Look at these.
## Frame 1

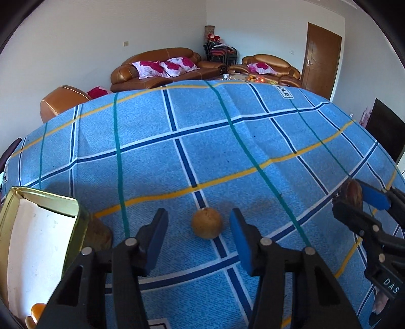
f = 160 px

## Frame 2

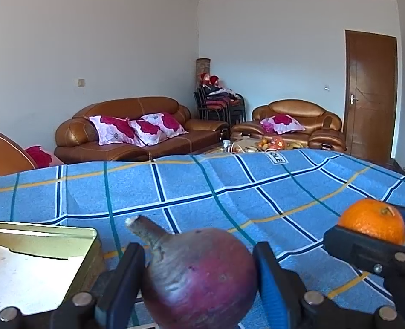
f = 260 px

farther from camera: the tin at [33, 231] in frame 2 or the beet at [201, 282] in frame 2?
The tin.
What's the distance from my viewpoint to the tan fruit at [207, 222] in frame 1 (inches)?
~4.6 inches.
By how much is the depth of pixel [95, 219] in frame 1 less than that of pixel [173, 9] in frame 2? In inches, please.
141.0 inches.
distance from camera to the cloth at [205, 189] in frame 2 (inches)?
~15.4 inches.
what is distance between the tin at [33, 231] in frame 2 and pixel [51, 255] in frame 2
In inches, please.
~1.3 inches.
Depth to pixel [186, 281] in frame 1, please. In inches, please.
~3.8 inches.
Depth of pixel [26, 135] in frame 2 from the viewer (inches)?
~82.4 inches.
